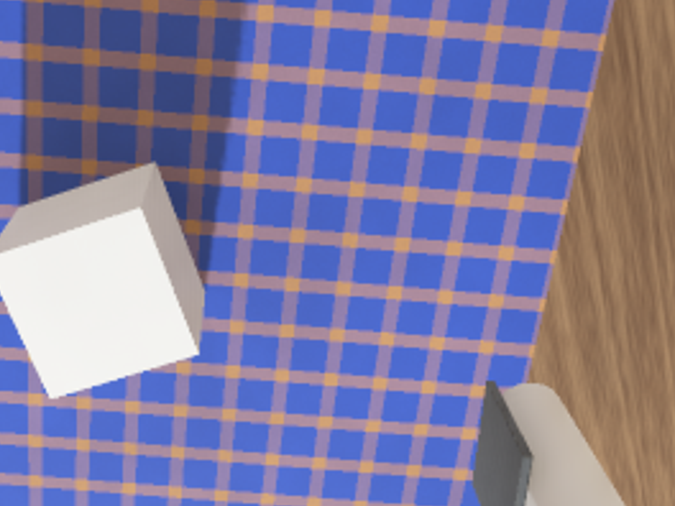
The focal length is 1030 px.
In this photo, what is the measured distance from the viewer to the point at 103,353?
0.254m

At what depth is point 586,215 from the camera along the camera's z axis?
0.971 ft

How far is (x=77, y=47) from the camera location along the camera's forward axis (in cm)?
26.8

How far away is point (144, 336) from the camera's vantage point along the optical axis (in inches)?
9.99

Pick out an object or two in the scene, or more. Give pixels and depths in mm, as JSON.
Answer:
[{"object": "cube", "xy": [100, 282], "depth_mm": 248}]

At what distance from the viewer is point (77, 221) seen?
24.9 centimetres

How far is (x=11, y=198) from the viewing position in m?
0.280
